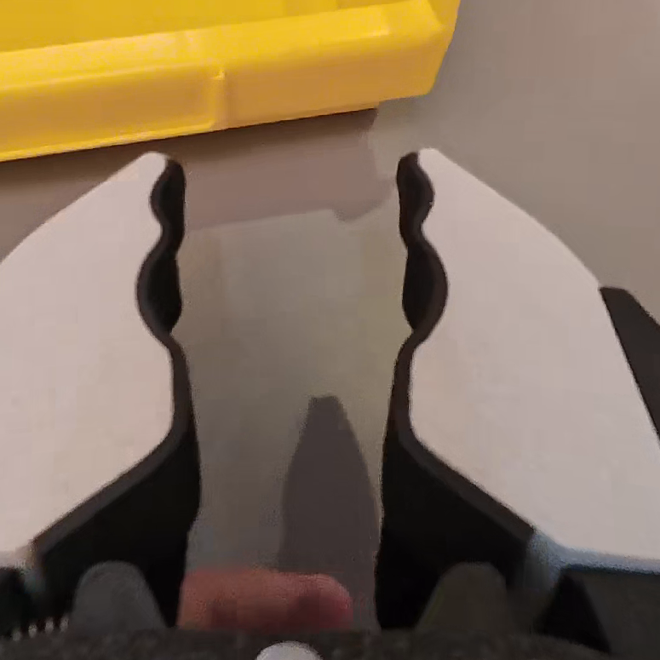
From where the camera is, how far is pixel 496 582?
0.210ft

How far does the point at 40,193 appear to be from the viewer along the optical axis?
0.205 m

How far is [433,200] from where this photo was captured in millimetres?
109

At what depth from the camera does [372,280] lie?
0.203 m

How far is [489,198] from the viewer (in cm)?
10.9
